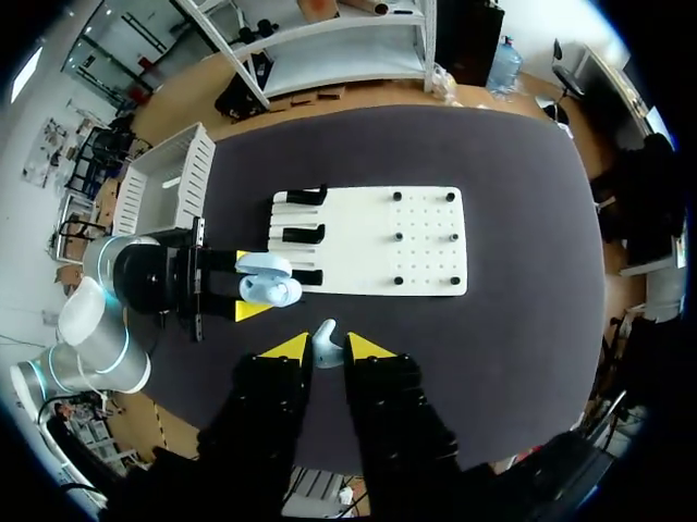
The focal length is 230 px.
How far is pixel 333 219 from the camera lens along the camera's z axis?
33.6cm

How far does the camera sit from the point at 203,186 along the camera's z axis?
1.342 ft

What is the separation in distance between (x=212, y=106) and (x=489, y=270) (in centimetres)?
233.9

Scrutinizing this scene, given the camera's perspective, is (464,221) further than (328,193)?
No

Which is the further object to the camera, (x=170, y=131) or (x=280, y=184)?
(x=170, y=131)

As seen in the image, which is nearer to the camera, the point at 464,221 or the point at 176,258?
the point at 176,258

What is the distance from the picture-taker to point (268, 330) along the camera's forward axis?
1.108 feet

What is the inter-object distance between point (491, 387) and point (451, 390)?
0.07 m

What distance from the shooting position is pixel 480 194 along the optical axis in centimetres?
29.8

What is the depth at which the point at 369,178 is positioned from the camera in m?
0.34

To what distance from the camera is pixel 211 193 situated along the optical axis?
41.4 cm

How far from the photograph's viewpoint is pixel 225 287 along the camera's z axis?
367 millimetres

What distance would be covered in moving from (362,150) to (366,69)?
49.83 inches

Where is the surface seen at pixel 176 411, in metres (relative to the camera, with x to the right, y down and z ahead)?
(-0.382, 0.383, 0.356)

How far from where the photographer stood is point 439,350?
278mm

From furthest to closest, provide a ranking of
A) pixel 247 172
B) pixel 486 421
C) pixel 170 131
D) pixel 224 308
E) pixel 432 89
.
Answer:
pixel 170 131
pixel 432 89
pixel 247 172
pixel 486 421
pixel 224 308

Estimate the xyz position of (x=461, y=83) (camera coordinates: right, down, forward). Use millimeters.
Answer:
(879, -1191, 1090)

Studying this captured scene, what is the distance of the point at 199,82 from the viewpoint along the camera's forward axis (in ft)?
5.91

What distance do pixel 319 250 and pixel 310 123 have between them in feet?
0.82

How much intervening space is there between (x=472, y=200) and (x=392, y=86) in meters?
1.37

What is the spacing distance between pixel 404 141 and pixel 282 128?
23.6cm

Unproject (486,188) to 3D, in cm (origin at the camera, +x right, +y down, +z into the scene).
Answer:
(23.8, -10.3, 29.7)

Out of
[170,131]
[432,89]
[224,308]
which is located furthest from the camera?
[170,131]
